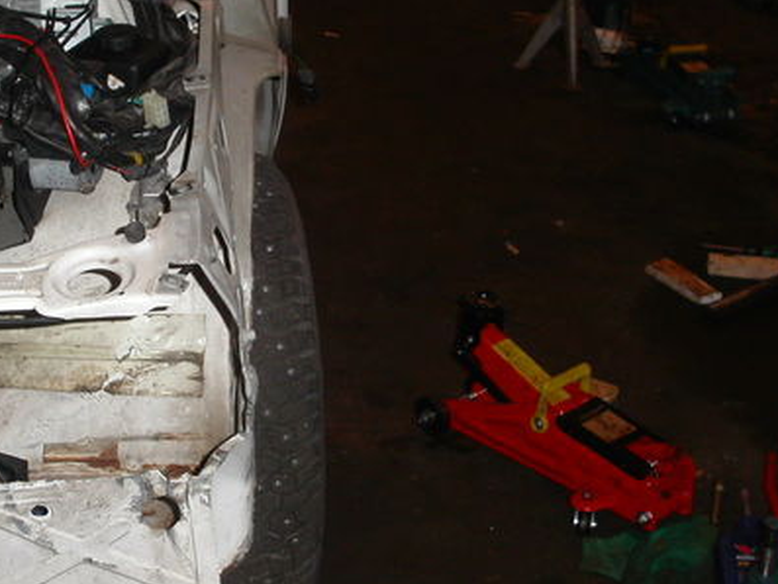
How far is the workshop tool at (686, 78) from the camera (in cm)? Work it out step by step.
Opposite edges: (645, 40), (724, 127)
Physical size parallel to the image plane ≈ 27.2 cm
Apparent size = sqrt((724 - 645)^2 + (127 - 40)^2) = 118 px
Focal length ≈ 1630 px
Depth = focal length * physical size / apparent size = 1630 * 27.2 / 118 = 375.7 cm
